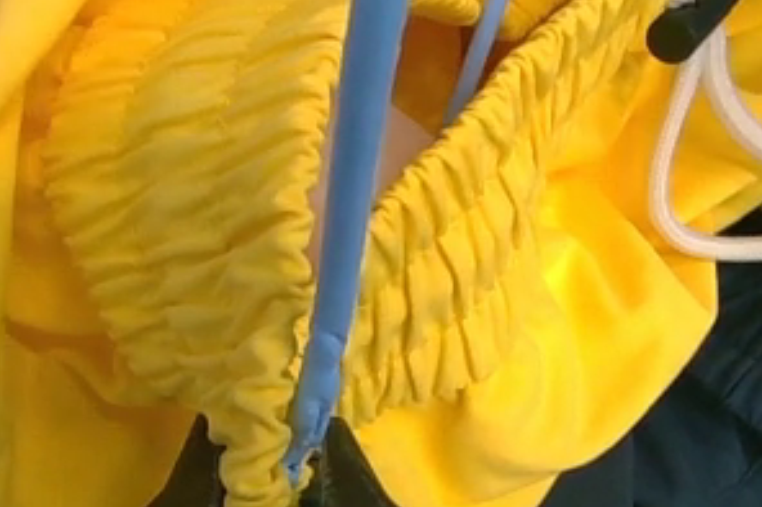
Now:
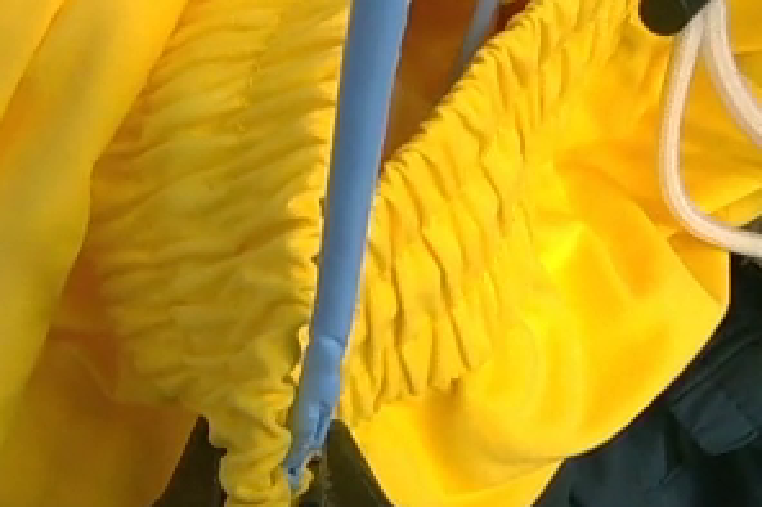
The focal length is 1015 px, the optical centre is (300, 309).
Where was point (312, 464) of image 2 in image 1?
on the gripper
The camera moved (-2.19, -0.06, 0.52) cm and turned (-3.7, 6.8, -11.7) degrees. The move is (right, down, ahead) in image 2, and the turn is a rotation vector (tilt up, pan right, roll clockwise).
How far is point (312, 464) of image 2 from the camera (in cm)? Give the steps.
In image 1: it moves with the camera, so can't triangulate
Depth ≈ 11.8 cm
